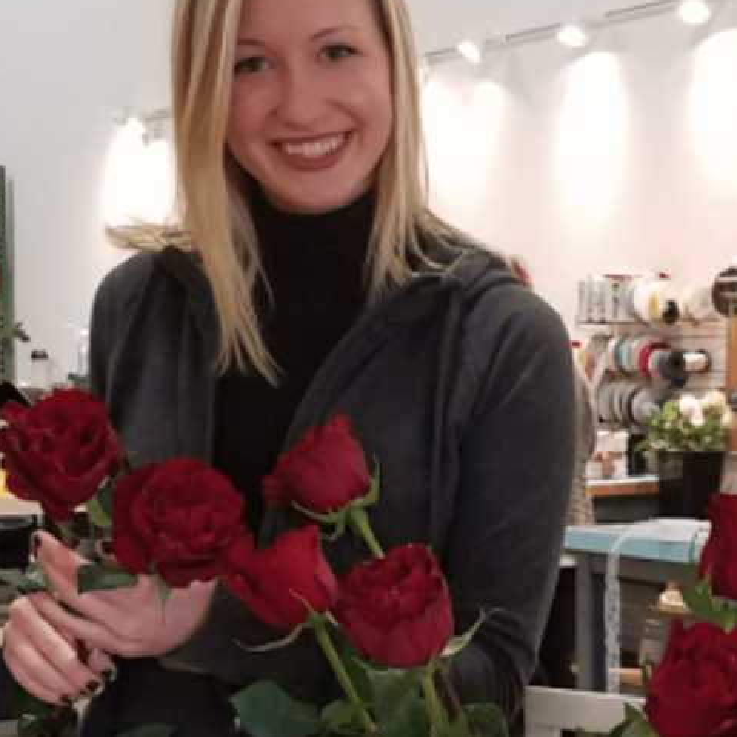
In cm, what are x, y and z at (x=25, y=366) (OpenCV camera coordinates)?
(-178, -1, 895)

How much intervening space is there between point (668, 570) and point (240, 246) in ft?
10.8

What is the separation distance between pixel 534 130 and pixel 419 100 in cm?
579

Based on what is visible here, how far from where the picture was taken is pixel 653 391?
6.20 meters

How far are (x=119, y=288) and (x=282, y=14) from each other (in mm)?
254

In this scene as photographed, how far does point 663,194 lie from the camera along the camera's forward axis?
20.5 ft

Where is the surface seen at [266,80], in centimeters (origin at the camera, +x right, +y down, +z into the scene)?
(-6, -17, 103)

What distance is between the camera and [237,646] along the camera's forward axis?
917mm

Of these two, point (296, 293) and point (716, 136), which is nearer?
point (296, 293)

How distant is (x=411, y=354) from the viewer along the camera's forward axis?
3.49 feet

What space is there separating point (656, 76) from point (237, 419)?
213 inches

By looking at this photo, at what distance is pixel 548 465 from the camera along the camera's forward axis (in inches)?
39.8

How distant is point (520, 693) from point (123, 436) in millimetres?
314

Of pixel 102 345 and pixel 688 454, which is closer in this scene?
pixel 102 345

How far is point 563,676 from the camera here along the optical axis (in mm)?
4380

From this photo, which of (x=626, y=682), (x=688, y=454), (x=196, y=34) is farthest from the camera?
(x=688, y=454)

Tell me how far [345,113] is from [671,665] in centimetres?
50

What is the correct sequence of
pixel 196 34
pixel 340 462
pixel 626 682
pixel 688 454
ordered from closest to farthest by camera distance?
pixel 340 462 → pixel 196 34 → pixel 626 682 → pixel 688 454

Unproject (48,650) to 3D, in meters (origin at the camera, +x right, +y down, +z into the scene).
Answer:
(-0.17, 0.15, 0.89)

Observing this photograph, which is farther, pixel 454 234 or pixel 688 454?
pixel 688 454

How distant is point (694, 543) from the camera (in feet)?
3.07

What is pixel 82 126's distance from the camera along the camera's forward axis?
9175 millimetres

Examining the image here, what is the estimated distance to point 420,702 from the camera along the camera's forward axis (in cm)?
70
